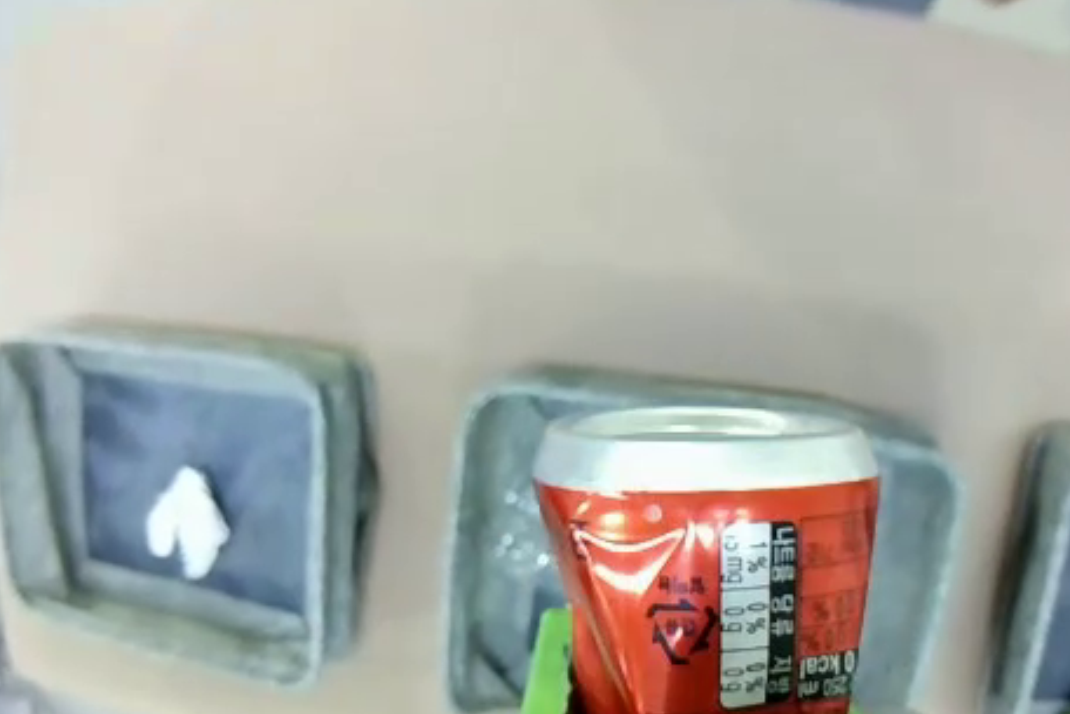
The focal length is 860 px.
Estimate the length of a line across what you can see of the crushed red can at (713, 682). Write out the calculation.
Physical size ≈ 3.7 cm
Edge pixels: (576, 682), (852, 682)
Size in pixels = 852 - 576 = 276 px
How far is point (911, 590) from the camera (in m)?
0.511
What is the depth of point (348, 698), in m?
0.609
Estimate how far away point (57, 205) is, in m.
0.576
